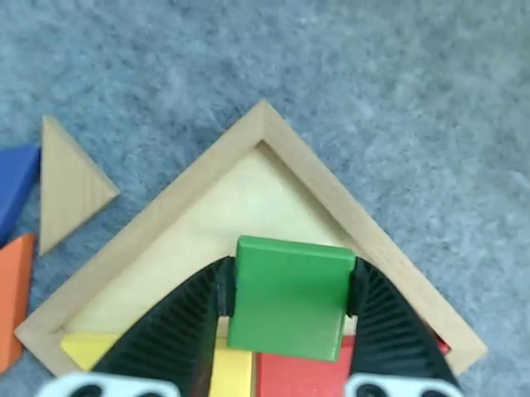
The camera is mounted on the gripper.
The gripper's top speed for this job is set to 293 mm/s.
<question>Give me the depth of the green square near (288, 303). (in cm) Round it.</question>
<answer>Its depth is about 12 cm.</answer>
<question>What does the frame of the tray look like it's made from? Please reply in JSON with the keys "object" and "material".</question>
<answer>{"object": "tray frame", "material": "wood"}</answer>
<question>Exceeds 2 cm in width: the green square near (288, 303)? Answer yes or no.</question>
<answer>Yes</answer>
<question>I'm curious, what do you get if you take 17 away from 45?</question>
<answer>Taking 17 away from 45 leaves 28.</answer>
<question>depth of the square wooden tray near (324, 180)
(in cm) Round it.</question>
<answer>That's 13 cm.</answer>
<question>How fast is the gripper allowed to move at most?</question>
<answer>293 mm/s</answer>
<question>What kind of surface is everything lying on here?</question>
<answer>A mottled blue-grey surface</answer>
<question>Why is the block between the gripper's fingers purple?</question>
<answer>It's green, not purple.</answer>
